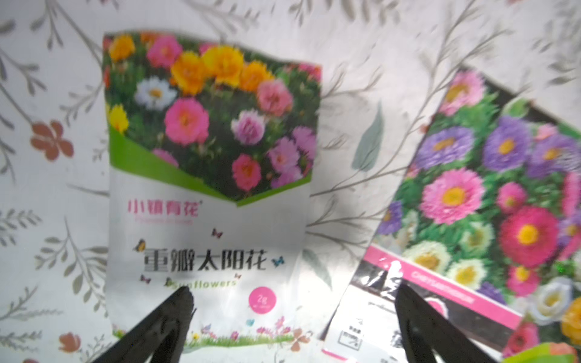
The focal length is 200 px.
The depth of the hollyhock packet at (212, 109) is 9.9 cm.
The hollyhock packet at (212, 109) measures 10.1 cm across.
Tip to tip, the hollyhock packet at (212, 109) measures about 15.3 cm.
